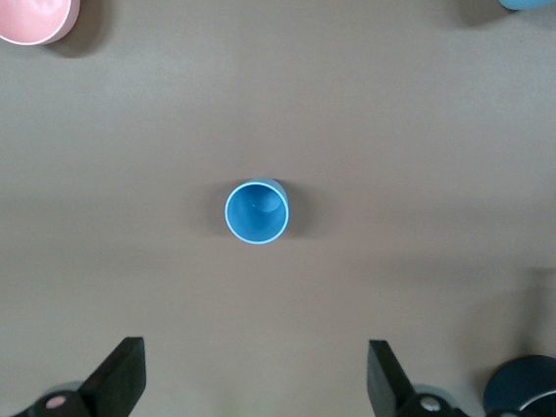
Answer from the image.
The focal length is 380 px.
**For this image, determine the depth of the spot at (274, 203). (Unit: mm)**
Roughly 566 millimeters.

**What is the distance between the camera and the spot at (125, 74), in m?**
0.543 meters from the camera.

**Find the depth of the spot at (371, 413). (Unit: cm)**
Its depth is about 64.7 centimeters.

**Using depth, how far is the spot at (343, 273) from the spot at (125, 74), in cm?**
I get 43.6 centimeters.

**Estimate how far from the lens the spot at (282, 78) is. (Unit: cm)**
Depth: 52.6 centimeters.

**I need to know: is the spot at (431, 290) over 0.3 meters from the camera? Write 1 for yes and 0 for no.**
1

